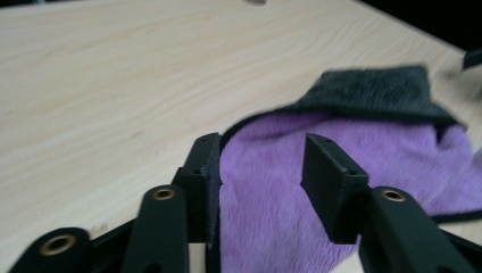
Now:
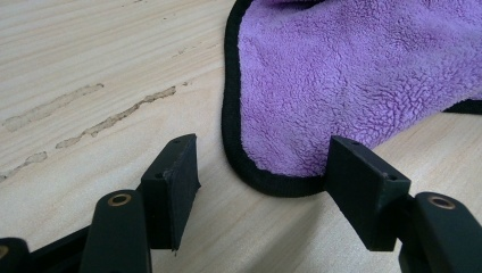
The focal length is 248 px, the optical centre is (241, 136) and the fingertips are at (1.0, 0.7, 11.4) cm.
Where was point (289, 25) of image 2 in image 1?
[257, 159]
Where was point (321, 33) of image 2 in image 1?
[282, 165]
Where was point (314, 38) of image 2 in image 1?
[276, 170]
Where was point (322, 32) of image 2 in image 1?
[283, 164]
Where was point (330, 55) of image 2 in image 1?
[289, 186]
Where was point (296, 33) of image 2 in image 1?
[262, 166]
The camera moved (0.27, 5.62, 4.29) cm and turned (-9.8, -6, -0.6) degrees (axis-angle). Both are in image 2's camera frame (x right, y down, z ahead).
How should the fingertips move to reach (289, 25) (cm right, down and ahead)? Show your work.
Match in image 1: (257, 159)
Lens distortion: small
Corrected for the turn = (257, 159) rotated by (9.8, 6, 0.6) degrees = (283, 117)
Shift in y = 117 - 25 = 92 px
Pixels from centre = 117 - 136 = -19 px
Depth = (focal length * move down - pixels from centre * move ahead) / shift = (248 * 5.62 - (-19) * 4.29) / 92 = (1393.76 - (-81.51)) / 92 = 1475.27 / 92 = 16.0 cm
Right of the camera = (x - centre x) * depth / focal length = (289 - 241) * 16.0 / 248 = 3.1 cm
Down from the camera = (y - centre y) * depth / focal length = (25 - 136) * 16.0 / 248 = -7.2 cm
Offset = (right, down, depth) - fingertips = (3.1, -7.2, 16.0) - (1.0, 0.7, 11.4) = (2.1, -7.9, 4.6) cm
Between the fingers? no
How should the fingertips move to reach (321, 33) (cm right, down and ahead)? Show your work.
Match in image 1: (282, 165)
Lens distortion: small
Corrected for the turn = (282, 165) rotated by (9.8, 6, 0.6) degrees = (309, 123)
Shift in y = 123 - 33 = 90 px
Pixels from centre = 123 - 136 = -13 px
Depth = (focal length * move down - pixels from centre * move ahead) / shift = (248 * 5.62 - (-13) * 4.29) / 90 = (1393.76 - (-55.77)) / 90 = 1449.53 / 90 = 16.1 cm
Right of the camera = (x - centre x) * depth / focal length = (321 - 241) * 16.1 / 248 = 5.2 cm
Down from the camera = (y - centre y) * depth / focal length = (33 - 136) * 16.1 / 248 = -6.7 cm
Offset = (right, down, depth) - fingertips = (5.2, -6.7, 16.1) - (1.0, 0.7, 11.4) = (4.2, -7.4, 4.7) cm
Between the fingers? no
